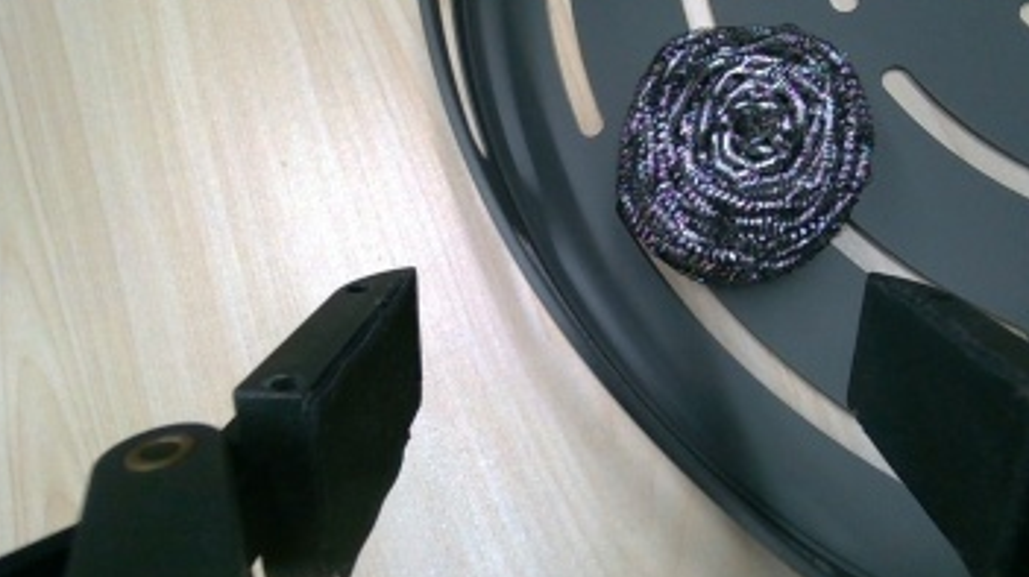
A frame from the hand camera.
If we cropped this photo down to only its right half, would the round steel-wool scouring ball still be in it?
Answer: yes
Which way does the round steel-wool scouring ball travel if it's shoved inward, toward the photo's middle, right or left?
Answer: left
